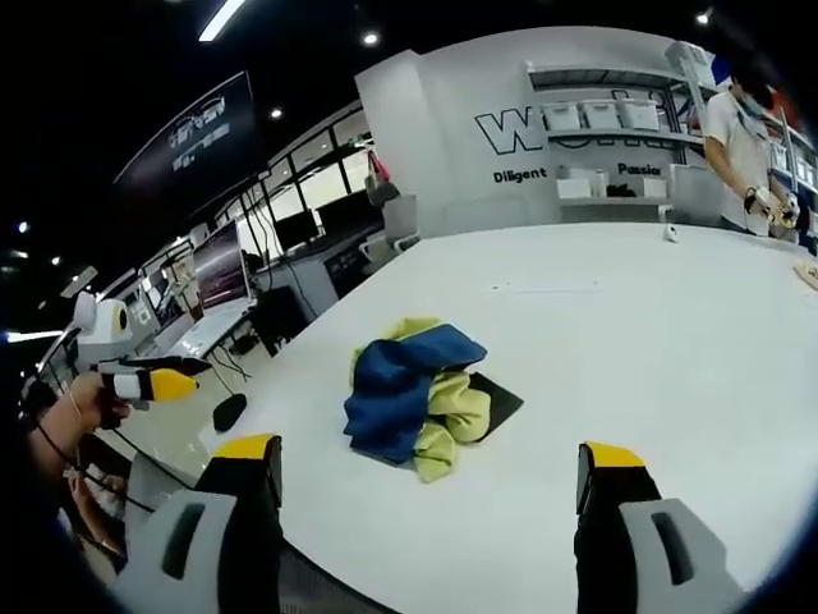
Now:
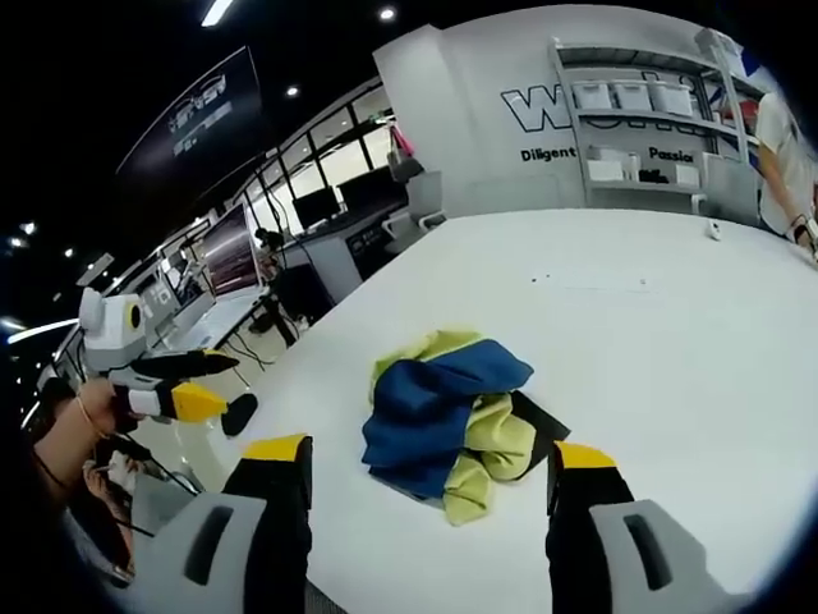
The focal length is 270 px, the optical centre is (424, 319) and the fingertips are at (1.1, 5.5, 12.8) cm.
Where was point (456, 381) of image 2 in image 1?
[419, 355]
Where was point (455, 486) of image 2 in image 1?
[424, 448]
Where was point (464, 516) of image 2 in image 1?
[433, 473]
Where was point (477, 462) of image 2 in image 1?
[441, 426]
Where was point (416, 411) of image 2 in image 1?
[388, 382]
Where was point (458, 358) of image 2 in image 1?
[421, 339]
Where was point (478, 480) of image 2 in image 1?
[443, 442]
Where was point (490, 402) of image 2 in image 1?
[449, 376]
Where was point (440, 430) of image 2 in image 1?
[408, 398]
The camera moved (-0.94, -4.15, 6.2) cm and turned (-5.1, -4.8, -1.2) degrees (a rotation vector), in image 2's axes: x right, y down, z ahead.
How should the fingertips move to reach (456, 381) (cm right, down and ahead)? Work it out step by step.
Match in image 1: (419, 355)
Lens distortion: small
With the camera's turn undone = (419, 355) rotated by (5.1, 4.8, 1.2) degrees = (441, 331)
Shift in y = 331 − 381 = -50 px
Pixels from centre = 331 − 319 = 12 px
Depth = (focal length × move down − pixels from centre × move ahead) / shift = (270 × (-4.15) − 12 × 6.2) / (-50) = (-1120.5 − 74.4) / (-50) = -1194.9 / (-50) = 23.9 cm
Right of the camera ≈ 2.9 cm
Down from the camera ≈ 5.6 cm
Offset = (right, down, depth) − fingertips = (2.9, 5.6, 23.9) − (1.1, 5.5, 12.8) = (1.8, 0.1, 11.1) cm
Between the fingers? no
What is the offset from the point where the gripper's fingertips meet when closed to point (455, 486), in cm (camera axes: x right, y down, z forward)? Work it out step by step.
Match in image 1: (424, 448)
Lens distortion: too large to triangulate
Estimated depth ≈ 21.6 cm
Right of the camera ≈ 2.9 cm
Down from the camera ≈ 15.6 cm
Offset = (right, down, depth) − fingertips = (2.9, 15.6, 21.6) − (1.1, 5.5, 12.8) = (1.8, 10.1, 8.8) cm
Between the fingers? no
